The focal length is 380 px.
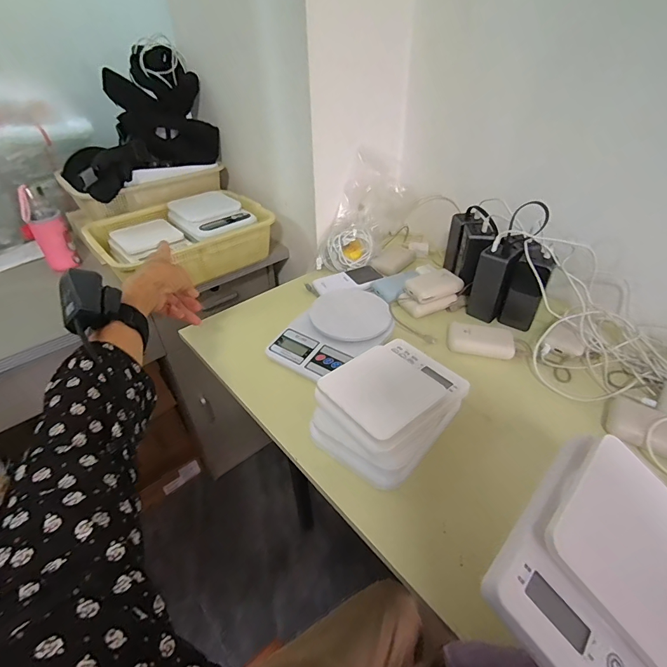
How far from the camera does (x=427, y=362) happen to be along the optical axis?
55.0 centimetres

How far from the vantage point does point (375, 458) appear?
44.1 centimetres

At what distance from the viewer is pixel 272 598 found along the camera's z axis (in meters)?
1.043

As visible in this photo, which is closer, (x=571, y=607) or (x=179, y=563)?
(x=571, y=607)

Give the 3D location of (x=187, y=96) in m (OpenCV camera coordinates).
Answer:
(-0.364, -0.589, 0.953)

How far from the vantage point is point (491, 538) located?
415mm

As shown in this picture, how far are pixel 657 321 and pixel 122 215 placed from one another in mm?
1097

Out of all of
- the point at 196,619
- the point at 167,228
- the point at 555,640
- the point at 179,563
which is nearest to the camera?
the point at 555,640

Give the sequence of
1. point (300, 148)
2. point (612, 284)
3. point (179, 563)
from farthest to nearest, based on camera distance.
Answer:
point (179, 563)
point (300, 148)
point (612, 284)

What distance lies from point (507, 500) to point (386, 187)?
0.681 m

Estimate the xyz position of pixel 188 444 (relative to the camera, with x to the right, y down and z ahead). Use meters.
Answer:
(-0.480, 0.369, 1.266)

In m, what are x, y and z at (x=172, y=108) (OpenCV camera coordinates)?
(-0.397, -0.554, 0.944)

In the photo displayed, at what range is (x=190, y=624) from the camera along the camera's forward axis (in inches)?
38.74

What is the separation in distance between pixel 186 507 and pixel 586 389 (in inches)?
45.70

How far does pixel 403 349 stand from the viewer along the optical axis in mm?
568

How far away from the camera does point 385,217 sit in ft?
3.120

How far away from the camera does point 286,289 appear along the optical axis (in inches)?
30.17

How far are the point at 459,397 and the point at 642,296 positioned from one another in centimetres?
40.7

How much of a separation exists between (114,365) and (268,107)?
67.2 cm

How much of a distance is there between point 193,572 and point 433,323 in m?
0.982

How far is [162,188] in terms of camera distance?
90.5 centimetres

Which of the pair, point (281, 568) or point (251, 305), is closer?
point (251, 305)

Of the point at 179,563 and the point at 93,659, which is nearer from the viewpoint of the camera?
the point at 93,659
